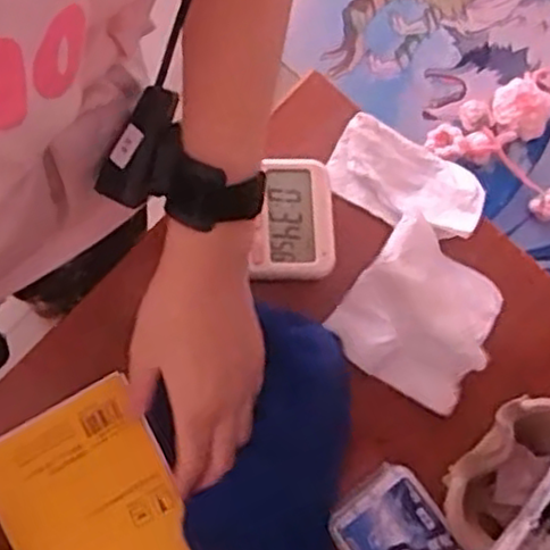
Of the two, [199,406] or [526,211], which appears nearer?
[199,406]

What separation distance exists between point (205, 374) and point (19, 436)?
5.47 inches

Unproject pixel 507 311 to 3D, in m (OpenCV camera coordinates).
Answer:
(0.152, 0.022, 0.555)

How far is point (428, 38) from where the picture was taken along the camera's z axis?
0.665 m

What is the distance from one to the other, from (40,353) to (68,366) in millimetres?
20

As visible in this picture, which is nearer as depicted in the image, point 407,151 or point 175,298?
point 175,298

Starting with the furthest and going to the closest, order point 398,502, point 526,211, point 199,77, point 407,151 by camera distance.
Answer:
point 526,211 → point 407,151 → point 398,502 → point 199,77

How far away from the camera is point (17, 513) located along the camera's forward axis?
0.474 m

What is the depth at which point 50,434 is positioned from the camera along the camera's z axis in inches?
19.03

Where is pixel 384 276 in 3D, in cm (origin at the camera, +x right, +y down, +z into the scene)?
(6.8, -0.1, 51.2)

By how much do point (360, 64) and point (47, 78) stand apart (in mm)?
420

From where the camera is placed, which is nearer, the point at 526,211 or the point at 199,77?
the point at 199,77

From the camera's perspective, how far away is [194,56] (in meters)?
0.411

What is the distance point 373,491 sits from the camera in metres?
0.501

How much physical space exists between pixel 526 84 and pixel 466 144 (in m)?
0.075

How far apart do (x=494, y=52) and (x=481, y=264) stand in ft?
0.727

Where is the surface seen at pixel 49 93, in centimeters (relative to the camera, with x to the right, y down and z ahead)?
(-8.7, -7.0, 28.4)

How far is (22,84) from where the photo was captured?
0.269m

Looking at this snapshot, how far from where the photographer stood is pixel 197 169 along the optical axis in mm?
390

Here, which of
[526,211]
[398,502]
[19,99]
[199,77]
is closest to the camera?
[19,99]

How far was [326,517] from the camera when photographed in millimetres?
495

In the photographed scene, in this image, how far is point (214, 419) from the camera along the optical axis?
0.442m
